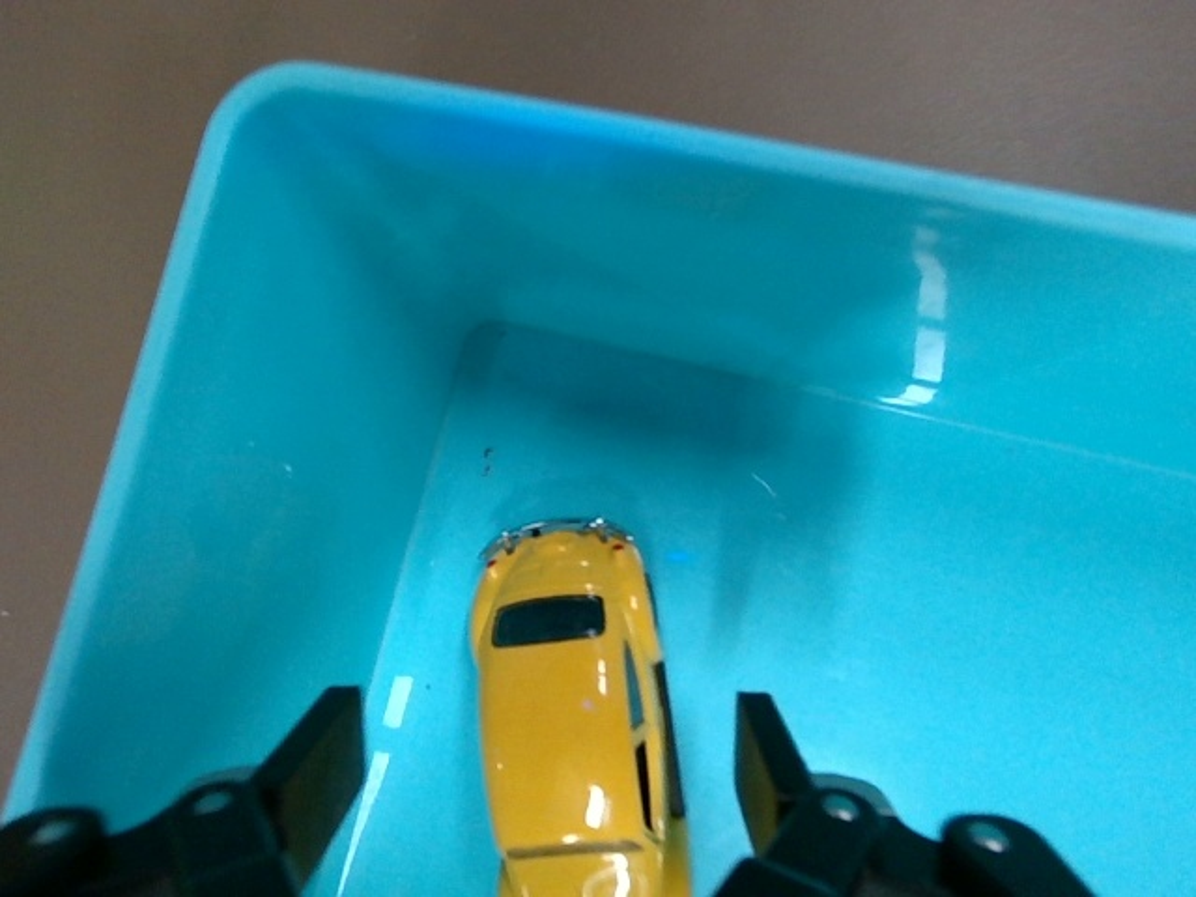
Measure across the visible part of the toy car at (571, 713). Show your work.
Actual size ≈ 4.4 cm
Endpoints: (481, 724), (667, 703)
Size in pixels = √((667 - 481)² + (724 - 703)²) = 187 px
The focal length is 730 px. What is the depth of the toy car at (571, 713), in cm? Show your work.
Depth = focal length · actual size / size in pixels = 730 · 4.4 / 187 = 17.2 cm
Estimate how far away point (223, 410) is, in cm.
12.4
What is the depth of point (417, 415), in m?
0.19
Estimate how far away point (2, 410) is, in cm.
23.4
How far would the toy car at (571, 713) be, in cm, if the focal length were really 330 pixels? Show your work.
Depth = focal length · actual size / size in pixels = 330 · 4.4 / 187 = 7.8 cm
